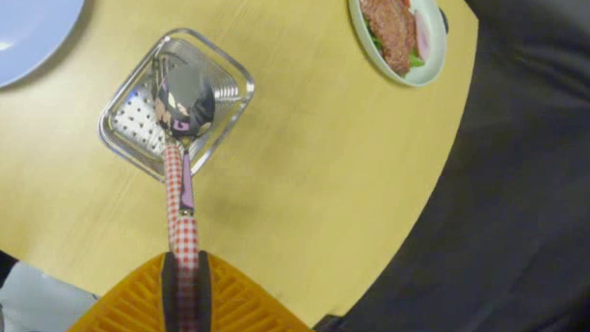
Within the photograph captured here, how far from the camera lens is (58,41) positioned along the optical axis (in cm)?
18.8

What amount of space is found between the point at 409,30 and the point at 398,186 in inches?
9.54

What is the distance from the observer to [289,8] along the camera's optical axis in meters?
0.316

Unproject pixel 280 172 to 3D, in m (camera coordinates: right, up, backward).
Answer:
(-0.016, -0.008, -0.347)

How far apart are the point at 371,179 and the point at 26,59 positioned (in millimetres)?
424

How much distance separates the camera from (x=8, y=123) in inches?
7.81

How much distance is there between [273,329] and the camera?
0.089 meters

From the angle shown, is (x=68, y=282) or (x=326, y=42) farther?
(x=326, y=42)

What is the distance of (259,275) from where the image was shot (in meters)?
0.366

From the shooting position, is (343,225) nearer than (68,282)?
No

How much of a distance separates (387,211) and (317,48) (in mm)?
272

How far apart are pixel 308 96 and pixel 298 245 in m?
0.203

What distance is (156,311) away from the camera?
0.091 meters

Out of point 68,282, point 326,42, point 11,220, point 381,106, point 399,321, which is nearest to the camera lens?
point 11,220

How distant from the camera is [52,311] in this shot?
0.900 m

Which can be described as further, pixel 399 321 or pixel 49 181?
pixel 399 321

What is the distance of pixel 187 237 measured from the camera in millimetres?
141

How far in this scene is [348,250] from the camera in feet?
1.406

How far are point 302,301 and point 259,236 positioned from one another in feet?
0.502

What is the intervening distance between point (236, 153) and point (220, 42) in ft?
0.428

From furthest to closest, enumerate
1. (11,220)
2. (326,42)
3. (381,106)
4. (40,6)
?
1. (381,106)
2. (326,42)
3. (11,220)
4. (40,6)

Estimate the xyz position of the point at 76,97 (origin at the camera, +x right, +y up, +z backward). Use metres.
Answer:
(-0.193, 0.069, -0.228)

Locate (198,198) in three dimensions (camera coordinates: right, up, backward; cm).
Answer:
(-9.6, -3.8, -30.6)
